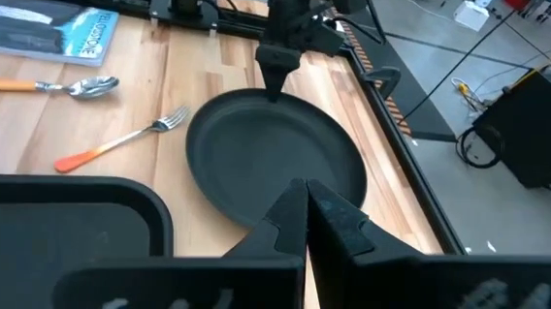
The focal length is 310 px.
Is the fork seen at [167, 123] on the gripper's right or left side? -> left
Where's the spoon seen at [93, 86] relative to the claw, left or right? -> left
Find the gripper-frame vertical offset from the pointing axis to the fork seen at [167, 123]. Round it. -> 8 cm down
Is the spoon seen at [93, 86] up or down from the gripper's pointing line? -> down
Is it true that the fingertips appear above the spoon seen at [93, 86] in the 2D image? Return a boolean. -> false
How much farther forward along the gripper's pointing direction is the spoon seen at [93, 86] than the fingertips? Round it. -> about 33 cm
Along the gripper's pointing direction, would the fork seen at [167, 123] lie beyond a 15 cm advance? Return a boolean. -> true
